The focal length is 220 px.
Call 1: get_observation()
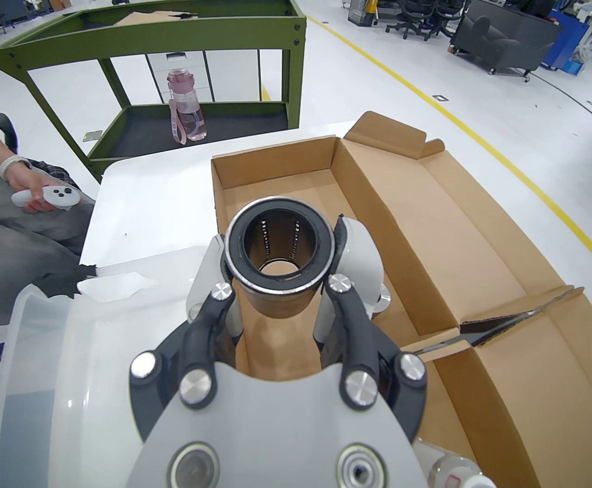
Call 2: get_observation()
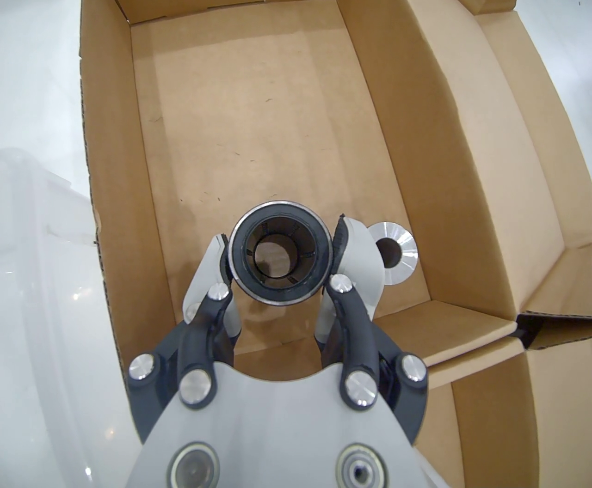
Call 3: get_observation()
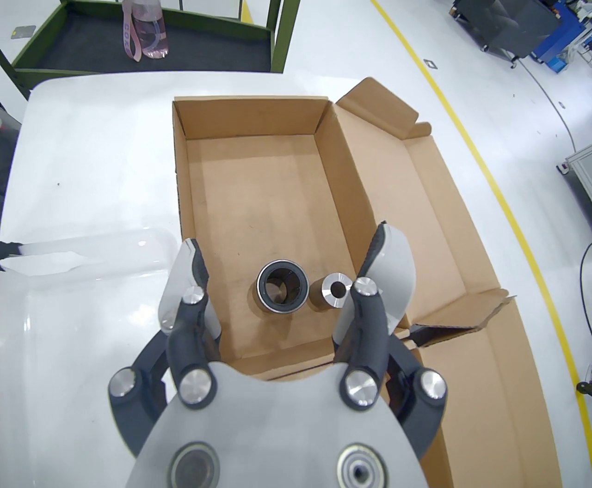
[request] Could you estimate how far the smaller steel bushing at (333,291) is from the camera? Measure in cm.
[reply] 24.9 cm.
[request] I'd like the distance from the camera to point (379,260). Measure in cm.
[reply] 9.4 cm.
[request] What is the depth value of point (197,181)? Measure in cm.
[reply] 30.2 cm.
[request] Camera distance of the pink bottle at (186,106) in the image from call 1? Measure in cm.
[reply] 69.7 cm.
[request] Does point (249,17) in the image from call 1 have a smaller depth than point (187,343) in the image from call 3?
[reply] No.
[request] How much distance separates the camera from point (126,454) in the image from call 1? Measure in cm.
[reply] 20.2 cm.
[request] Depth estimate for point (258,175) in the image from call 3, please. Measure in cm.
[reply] 32.4 cm.
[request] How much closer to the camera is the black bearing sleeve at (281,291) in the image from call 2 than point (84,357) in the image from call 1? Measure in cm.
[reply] 14.8 cm.
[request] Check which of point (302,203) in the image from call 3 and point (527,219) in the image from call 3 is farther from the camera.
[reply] Point (527,219) in the image from call 3.
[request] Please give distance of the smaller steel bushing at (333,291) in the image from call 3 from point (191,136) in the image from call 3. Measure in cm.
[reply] 28.8 cm.
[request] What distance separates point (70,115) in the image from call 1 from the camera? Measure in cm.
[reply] 168.6 cm.
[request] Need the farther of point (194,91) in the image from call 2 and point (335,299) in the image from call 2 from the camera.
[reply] Point (194,91) in the image from call 2.
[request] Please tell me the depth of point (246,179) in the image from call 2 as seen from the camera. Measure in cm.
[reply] 18.1 cm.
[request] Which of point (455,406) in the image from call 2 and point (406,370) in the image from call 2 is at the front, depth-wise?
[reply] Point (406,370) in the image from call 2.
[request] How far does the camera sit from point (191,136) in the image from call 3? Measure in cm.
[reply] 31.6 cm.
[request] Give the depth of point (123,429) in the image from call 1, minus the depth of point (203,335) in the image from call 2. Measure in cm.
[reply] 14.2 cm.
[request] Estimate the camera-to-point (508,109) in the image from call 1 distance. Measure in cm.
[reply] 182.6 cm.
